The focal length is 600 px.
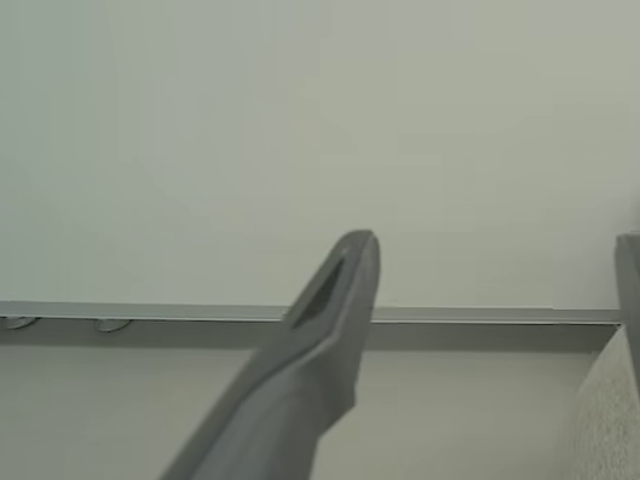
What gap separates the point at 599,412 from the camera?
0.227m

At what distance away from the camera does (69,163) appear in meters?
0.531

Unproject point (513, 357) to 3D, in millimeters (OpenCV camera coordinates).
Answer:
(191, 119, 575)

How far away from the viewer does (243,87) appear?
46.2cm

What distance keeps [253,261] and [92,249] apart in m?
0.139

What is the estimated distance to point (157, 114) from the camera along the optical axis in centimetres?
49.0

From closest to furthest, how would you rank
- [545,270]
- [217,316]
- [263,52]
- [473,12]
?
[473,12]
[263,52]
[545,270]
[217,316]

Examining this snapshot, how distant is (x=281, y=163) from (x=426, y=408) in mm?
256

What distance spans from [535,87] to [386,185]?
0.474ft

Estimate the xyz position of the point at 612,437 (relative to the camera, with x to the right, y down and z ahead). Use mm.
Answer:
(106, 74, 204)

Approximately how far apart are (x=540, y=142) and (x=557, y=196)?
2.08 inches

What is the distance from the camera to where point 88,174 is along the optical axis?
1.754 feet

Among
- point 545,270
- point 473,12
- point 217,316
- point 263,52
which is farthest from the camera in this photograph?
point 217,316

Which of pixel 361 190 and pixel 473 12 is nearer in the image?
pixel 473 12

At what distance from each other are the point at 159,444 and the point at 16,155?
267 millimetres

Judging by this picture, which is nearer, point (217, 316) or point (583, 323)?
point (583, 323)

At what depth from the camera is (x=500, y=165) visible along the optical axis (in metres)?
0.454

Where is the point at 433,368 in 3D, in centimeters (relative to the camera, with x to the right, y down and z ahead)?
(11.1, 12.6, 58.2)

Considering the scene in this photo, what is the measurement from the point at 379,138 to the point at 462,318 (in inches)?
7.78

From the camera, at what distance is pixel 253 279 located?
572mm

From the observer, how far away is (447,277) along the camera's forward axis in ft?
1.732

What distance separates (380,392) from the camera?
57.1 centimetres
